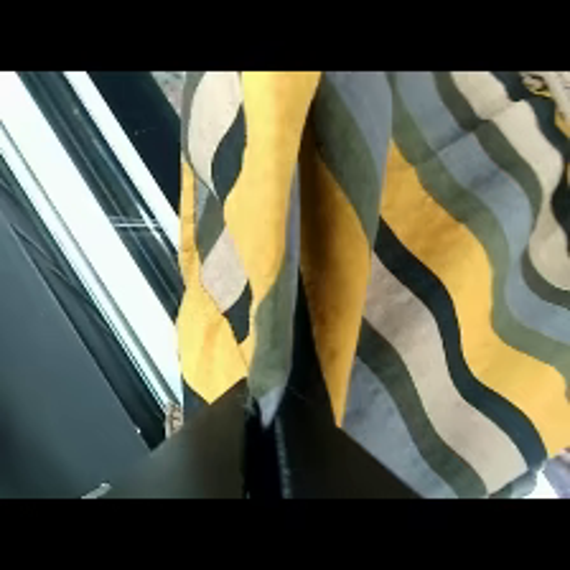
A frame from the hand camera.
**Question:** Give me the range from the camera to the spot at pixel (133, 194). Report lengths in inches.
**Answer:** ~15.4 inches

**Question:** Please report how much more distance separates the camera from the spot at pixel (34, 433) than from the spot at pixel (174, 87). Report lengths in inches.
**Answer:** ~2.4 inches

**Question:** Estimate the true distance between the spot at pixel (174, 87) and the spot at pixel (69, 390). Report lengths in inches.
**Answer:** ~8.5 inches

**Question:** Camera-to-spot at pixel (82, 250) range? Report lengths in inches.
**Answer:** ~16.1 inches

